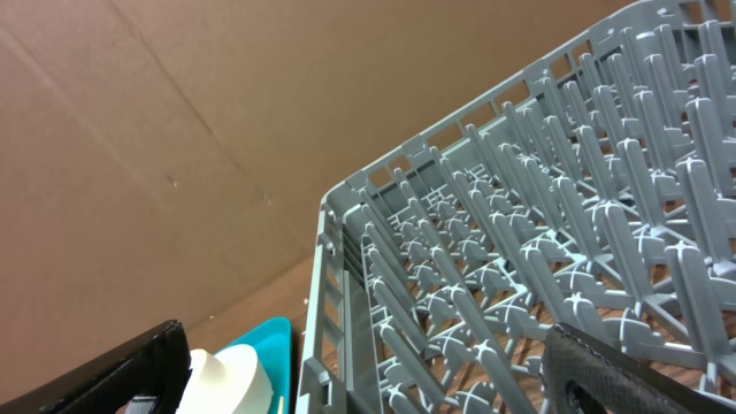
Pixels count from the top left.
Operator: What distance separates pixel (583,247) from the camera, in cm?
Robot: 29.2 centimetres.
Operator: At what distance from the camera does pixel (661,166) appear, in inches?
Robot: 13.0 inches.
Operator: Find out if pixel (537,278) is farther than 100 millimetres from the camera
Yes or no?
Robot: Yes.
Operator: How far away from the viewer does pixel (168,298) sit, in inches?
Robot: 26.1 inches.
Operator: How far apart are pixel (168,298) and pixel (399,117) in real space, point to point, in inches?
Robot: 20.2 inches.
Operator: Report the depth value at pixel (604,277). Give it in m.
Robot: 0.286 metres.
